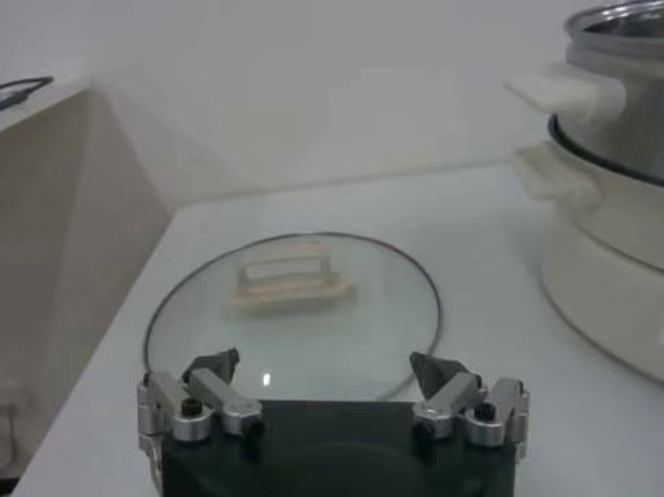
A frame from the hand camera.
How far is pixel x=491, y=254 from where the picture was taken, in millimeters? 468 millimeters
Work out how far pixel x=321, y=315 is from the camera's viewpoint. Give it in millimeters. 418 millimeters
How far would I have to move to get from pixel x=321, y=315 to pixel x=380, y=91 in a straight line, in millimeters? 339 millimeters
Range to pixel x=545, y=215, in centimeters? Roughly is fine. 51 centimeters
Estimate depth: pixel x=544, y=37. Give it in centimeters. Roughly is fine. 57 centimeters
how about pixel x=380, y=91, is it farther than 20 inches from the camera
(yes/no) Yes
